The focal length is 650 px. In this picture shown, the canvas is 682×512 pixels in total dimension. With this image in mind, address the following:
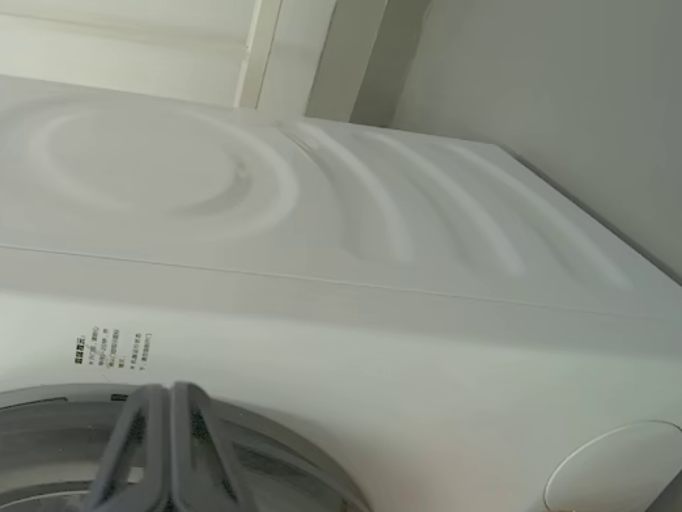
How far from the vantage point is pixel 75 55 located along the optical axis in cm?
127.4

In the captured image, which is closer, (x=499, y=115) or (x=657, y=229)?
(x=657, y=229)

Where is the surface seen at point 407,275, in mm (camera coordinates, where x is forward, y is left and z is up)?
(505, -45, -15)

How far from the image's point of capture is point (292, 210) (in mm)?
566

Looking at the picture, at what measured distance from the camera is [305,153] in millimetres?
711

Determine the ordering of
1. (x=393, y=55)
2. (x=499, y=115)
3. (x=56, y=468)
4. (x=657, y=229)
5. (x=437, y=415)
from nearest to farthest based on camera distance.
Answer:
(x=56, y=468)
(x=437, y=415)
(x=657, y=229)
(x=499, y=115)
(x=393, y=55)

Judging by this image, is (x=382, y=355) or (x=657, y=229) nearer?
(x=382, y=355)

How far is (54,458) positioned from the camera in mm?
388

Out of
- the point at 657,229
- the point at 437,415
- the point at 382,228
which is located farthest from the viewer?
the point at 657,229

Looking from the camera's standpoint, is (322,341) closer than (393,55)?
Yes

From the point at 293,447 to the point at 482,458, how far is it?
0.16m

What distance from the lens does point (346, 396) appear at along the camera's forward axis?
0.46 metres

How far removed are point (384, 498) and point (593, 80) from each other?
52.9cm

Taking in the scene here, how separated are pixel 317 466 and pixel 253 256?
0.511ft

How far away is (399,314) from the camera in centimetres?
45.3

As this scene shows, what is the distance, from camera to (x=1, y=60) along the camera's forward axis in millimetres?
1222

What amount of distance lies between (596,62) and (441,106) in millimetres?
329

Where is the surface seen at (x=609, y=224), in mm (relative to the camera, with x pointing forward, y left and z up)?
(761, -260, 27)

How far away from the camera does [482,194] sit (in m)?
0.72

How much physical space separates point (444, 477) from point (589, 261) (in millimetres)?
220

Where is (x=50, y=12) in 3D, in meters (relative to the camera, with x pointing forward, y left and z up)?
(1.222, 0.556, 0.482)

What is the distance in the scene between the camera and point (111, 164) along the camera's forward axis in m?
0.56

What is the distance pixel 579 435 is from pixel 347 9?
1006mm
